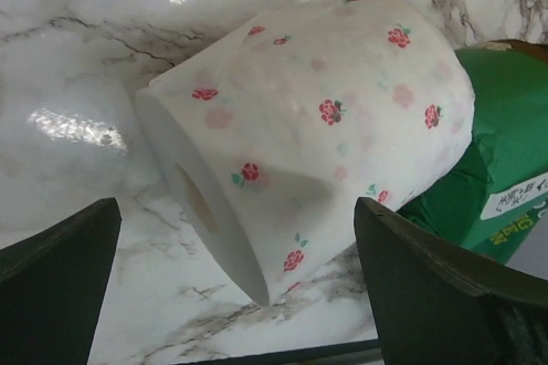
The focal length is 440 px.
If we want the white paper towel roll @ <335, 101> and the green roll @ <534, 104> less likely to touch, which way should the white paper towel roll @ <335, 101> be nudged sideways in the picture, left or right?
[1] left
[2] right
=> 1
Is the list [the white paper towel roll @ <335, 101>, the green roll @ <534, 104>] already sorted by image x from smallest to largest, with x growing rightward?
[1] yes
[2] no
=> 1
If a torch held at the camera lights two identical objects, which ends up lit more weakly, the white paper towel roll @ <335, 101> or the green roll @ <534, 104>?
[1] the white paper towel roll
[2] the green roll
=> 2
